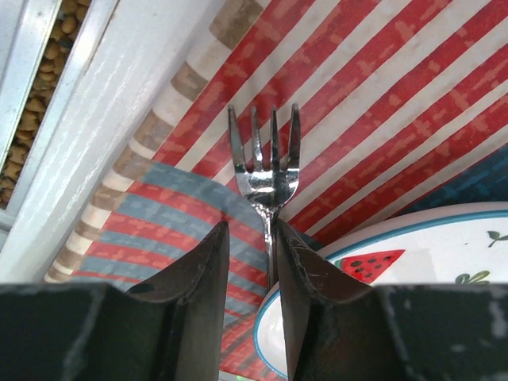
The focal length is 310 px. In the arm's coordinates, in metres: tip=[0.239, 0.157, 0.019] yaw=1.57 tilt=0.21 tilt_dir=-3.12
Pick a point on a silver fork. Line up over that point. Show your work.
Silver fork: pixel (268, 186)
Where the gripper would land: (251, 224)
Error right in the picture: about 0.007 m
Error up in the picture: about 0.030 m
Picture right, in the arm's axes = (cos(yaw), sin(yaw)) = (cos(1.57), sin(1.57)) = (0.001, 1.000)
Picture up, in the arm's axes = (-sin(yaw), cos(yaw)) = (-1.000, 0.001)
Move = error right * picture right + error up * picture up = 0.007 * (0.001, 1.000) + 0.030 * (-1.000, 0.001) = (-0.030, 0.007) m
Goal = tip + move = (0.239, 0.157) + (-0.030, 0.007) = (0.209, 0.164) m
Length of the move = sqrt((-0.030)^2 + 0.007^2) = 0.031 m
Already lined up (within 0.02 m)? 0.031 >= 0.02, so no
